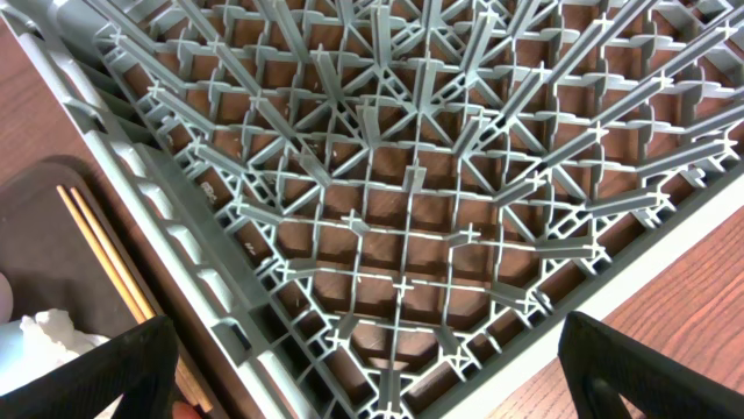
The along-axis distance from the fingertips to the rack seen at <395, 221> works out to 22 centimetres.
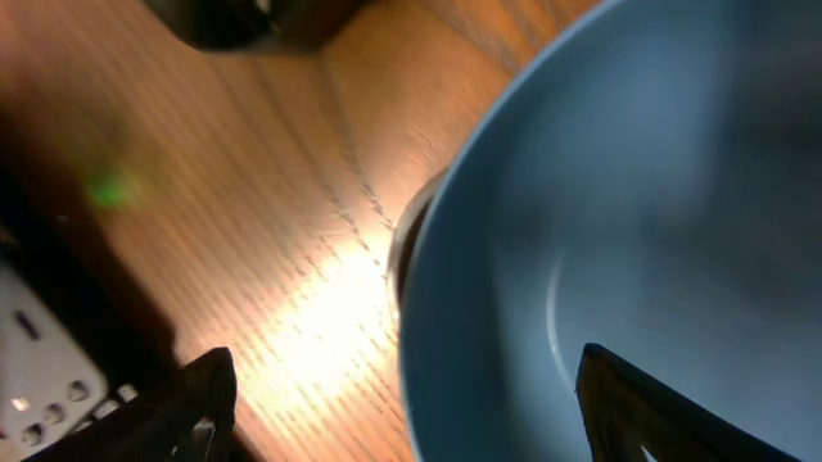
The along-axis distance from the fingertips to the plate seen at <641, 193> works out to 6 centimetres.
